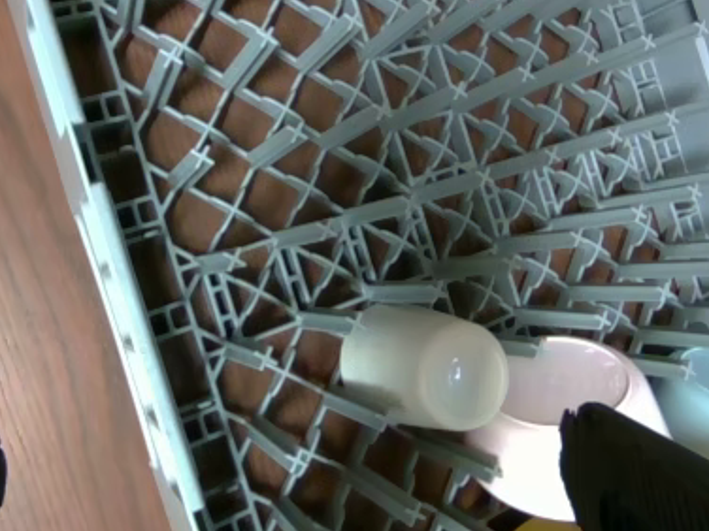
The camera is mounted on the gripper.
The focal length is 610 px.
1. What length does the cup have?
10.4 cm
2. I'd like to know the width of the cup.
6.5 cm
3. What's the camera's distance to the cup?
32.5 cm
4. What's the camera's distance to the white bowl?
34.0 cm
